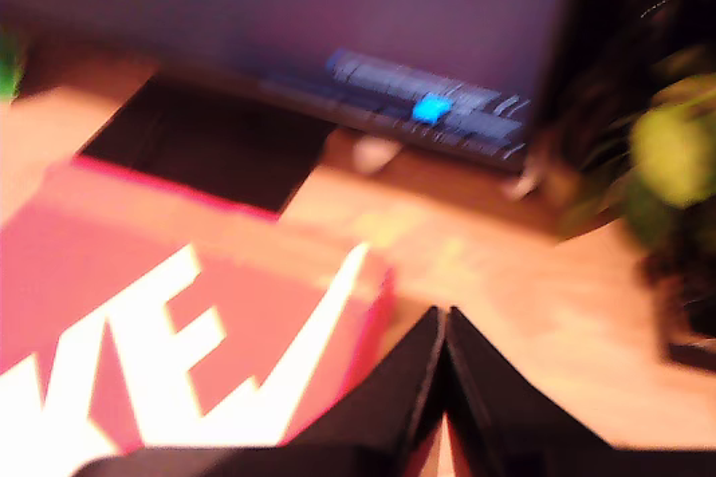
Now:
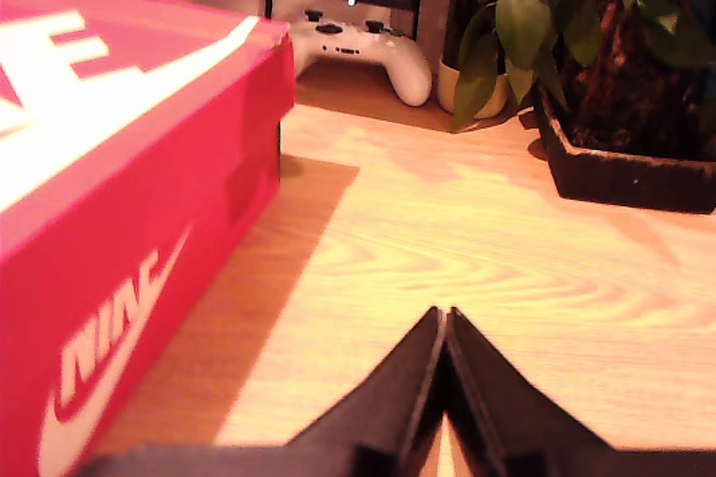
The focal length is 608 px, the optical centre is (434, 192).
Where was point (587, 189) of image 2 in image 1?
[690, 363]
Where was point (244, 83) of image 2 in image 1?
[349, 373]
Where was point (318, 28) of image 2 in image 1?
hidden
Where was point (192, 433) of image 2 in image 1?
out of view
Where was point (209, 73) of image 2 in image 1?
[316, 372]
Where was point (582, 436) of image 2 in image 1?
on the gripper
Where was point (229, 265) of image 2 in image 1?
hidden
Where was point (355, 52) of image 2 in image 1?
hidden
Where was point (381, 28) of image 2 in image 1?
hidden
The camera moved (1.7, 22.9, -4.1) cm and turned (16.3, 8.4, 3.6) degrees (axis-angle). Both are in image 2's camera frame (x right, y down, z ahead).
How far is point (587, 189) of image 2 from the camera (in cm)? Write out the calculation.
Same point in image 1: (690, 363)
Lens distortion: small
Corrected for the turn = (690, 363) rotated by (-16.3, -8.4, -3.6) degrees = (631, 540)
Parallax in y = 540 − 189 = 351 px
Pixels from centre = 540 − 192 = 348 px
Depth = (focal length × move down − pixels from centre × move ahead) ÷ parallax = (608 × 22.9 − 348 × (-4.1)) ÷ 351 = (13923.2 − (-1426.8)) ÷ 351 = 15350 ÷ 351 = 43.7 cm
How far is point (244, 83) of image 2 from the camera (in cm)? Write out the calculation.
Same point in image 1: (349, 373)
Lens distortion: small
Corrected for the turn = (349, 373) rotated by (-16.3, -8.4, -3.6) degrees = (255, 605)
Parallax in y = 605 − 83 = 522 px
Pixels from centre = 605 − 192 = 413 px
Depth = (focal length × move down − pixels from centre × move ahead) ÷ parallax = (608 × 22.9 − 413 × (-4.1)) ÷ 522 = (13923.2 − (-1693.3)) ÷ 522 = 15616.5 ÷ 522 = 29.9 cm
